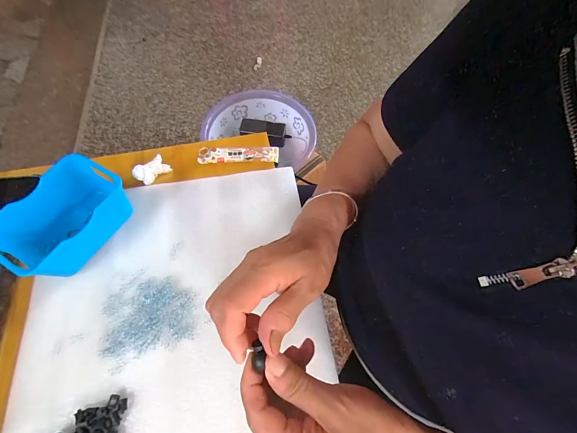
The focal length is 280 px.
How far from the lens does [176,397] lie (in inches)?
12.87

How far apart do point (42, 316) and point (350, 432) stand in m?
0.386

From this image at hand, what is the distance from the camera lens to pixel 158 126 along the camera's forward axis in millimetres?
1130

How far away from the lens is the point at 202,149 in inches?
18.90

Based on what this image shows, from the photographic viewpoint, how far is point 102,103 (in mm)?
1149

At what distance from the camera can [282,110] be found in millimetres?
828

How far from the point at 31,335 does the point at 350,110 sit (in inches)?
46.69

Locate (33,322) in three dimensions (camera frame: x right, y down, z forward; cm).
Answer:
(-31.4, 13.0, 35.0)

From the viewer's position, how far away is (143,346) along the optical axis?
1.132 ft

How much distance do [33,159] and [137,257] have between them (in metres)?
1.022

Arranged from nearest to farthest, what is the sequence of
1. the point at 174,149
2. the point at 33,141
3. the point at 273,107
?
the point at 174,149 < the point at 273,107 < the point at 33,141

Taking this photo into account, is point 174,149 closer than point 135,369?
No

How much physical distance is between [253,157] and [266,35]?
3.893 feet

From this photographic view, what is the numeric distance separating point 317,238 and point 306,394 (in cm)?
11.7

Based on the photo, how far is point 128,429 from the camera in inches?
12.30

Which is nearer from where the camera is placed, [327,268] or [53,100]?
[327,268]

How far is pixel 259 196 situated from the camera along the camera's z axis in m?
0.446

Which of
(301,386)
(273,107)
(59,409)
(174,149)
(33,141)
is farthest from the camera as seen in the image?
(33,141)

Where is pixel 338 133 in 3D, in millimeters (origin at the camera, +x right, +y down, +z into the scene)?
(203, -335, 1154)

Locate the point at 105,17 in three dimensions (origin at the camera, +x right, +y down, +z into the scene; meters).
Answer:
(-0.829, -0.904, 1.289)

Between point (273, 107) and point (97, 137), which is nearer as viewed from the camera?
point (273, 107)

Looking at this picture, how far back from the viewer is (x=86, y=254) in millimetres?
370

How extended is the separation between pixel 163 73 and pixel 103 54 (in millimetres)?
310
